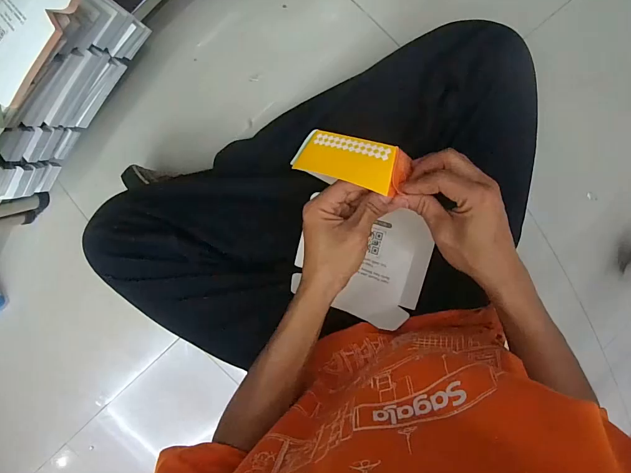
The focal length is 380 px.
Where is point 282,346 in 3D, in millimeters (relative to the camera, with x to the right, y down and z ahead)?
(-32, 105, 355)

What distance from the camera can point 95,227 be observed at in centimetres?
42.3

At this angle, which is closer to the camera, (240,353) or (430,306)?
(430,306)

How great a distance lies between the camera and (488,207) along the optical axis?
0.280m

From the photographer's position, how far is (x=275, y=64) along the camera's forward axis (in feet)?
1.870

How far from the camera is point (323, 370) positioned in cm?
42.4

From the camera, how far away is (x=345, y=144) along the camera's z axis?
35.9cm

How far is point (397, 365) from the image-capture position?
0.315 meters

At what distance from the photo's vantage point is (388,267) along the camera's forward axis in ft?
1.438

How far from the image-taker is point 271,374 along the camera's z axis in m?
0.354

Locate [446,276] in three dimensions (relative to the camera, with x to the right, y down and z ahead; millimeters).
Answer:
(143, 43, 400)

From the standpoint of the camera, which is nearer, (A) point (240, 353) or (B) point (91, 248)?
(B) point (91, 248)

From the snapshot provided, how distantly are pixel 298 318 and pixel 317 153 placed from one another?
0.161m

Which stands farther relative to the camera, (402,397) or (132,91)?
(132,91)

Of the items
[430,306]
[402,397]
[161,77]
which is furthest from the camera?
[161,77]

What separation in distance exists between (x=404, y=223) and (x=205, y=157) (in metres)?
0.313

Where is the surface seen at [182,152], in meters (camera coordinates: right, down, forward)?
(-0.209, -0.135, 0.571)

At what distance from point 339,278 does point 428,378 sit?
0.123 metres

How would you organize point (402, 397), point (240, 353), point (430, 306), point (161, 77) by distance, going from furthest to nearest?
point (161, 77)
point (240, 353)
point (430, 306)
point (402, 397)

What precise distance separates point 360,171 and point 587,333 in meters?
0.620

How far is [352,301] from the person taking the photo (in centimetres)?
45.7

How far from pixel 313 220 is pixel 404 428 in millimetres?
198

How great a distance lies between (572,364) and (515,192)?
0.705ft
